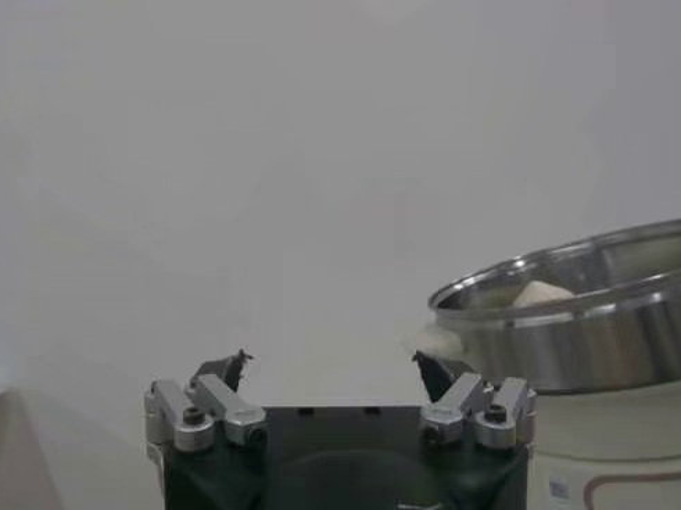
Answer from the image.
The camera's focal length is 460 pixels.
distance from camera to the point at [53, 438]?
Answer:
61cm.
Estimate the camera's range to the point at [616, 196].
Answer:
64cm.
Work out how far the point at [346, 324] is from the camera's viewpoint.
Answer:
63cm.
From the camera, how far is the point at [165, 258]?
Answer:
61cm.
